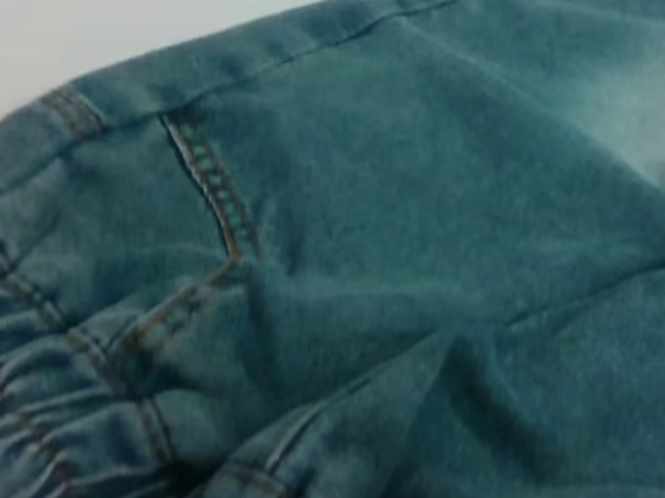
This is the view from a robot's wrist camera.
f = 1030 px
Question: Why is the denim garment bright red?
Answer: The denim garment isn't red; it is a faded blue.

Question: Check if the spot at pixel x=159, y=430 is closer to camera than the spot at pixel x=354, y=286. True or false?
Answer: true

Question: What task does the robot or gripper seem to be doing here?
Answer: Possibly handling or folding clothing

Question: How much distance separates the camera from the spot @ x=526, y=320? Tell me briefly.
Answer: Looks like 11.4 inches.

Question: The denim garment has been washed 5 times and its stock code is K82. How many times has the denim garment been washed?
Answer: The denim garment has been washed 5 times.

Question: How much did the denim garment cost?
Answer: Can't tell from the photo

